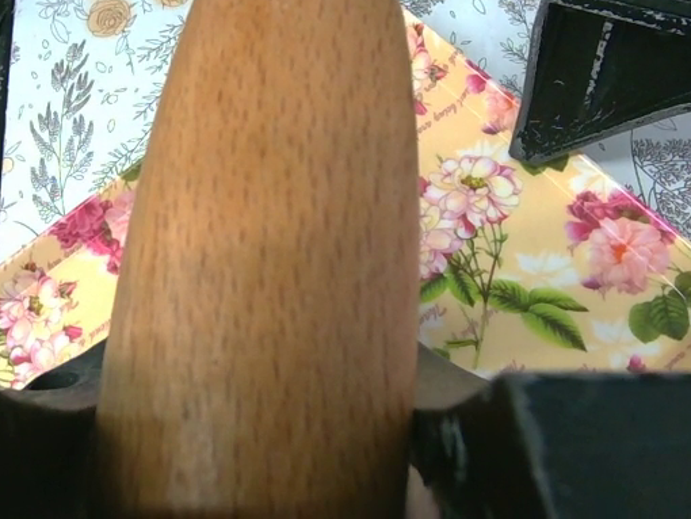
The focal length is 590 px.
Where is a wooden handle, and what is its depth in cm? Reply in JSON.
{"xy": [256, 384], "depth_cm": 5.3}
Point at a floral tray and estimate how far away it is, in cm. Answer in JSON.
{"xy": [568, 287], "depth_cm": 23.6}
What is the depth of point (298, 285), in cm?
5.6
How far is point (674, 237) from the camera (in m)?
0.223
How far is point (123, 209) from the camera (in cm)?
28.3
